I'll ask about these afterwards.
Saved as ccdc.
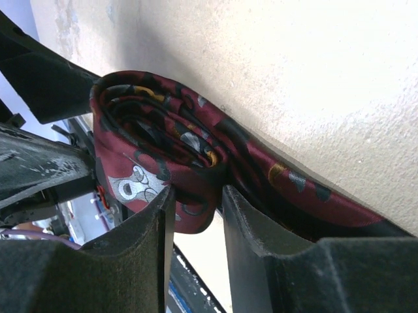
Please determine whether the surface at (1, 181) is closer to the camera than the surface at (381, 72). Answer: no
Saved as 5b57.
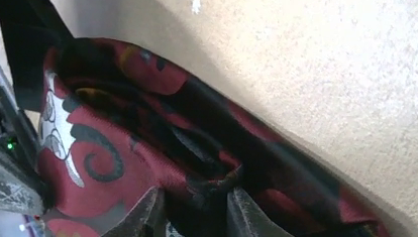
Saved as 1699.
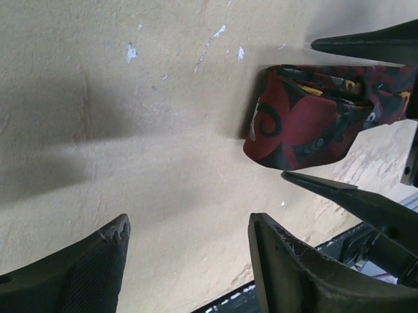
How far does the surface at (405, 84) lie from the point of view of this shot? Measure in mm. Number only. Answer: 325
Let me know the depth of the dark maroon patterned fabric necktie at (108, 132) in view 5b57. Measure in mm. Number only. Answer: 146
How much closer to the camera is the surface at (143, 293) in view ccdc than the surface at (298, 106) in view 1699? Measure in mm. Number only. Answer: 115
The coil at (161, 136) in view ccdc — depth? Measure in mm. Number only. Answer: 164
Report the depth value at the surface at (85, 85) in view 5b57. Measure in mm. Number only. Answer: 178
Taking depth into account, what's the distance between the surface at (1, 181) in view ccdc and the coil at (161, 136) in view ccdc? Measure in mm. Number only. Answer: 86
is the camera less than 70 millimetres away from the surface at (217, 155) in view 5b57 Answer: no
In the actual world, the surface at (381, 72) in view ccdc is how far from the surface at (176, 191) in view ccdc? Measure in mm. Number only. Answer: 100
